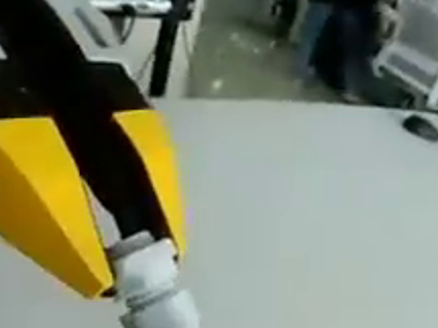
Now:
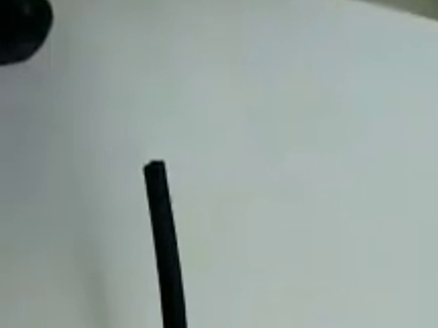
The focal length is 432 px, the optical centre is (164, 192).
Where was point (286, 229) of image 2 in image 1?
hidden
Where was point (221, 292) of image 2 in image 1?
hidden
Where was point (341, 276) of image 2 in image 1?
[202, 205]
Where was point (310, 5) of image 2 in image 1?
[172, 111]
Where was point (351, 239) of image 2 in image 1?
[204, 193]
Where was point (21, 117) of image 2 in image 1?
hidden
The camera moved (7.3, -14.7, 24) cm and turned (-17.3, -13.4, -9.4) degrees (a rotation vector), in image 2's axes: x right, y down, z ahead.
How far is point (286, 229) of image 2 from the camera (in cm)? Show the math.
Match in image 1: hidden, so can't triangulate
Estimated depth ≈ 20.0 cm
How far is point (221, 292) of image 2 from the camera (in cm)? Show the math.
Match in image 1: hidden, so can't triangulate
Estimated depth ≈ 17.8 cm
